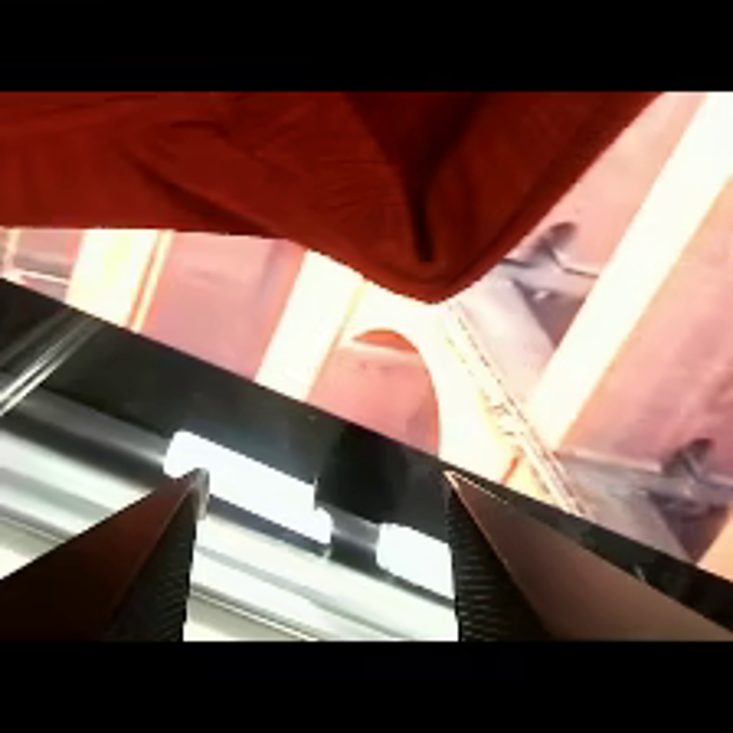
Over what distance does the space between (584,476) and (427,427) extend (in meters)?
0.06

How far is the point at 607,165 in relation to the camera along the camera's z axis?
0.752ft

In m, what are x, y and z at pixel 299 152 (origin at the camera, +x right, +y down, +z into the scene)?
(-0.005, -0.079, 0.234)

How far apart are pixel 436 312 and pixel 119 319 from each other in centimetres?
11.0

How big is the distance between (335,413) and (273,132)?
0.320 feet

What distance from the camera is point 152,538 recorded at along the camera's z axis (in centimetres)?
8.8

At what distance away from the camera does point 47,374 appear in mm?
276

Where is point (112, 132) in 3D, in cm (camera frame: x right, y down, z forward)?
(-6.3, -8.5, 23.3)

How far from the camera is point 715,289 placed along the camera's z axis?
0.788 feet

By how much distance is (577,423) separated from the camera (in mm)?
262

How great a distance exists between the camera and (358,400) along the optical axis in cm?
26.6

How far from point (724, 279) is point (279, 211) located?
0.14 metres

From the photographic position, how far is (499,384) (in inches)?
10.19

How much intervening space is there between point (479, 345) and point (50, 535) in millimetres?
185

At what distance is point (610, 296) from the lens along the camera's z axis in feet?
0.80

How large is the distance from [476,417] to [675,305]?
7.3 centimetres

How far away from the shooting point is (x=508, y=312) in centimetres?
24.9

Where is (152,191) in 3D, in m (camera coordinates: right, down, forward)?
(-0.053, -0.070, 0.242)
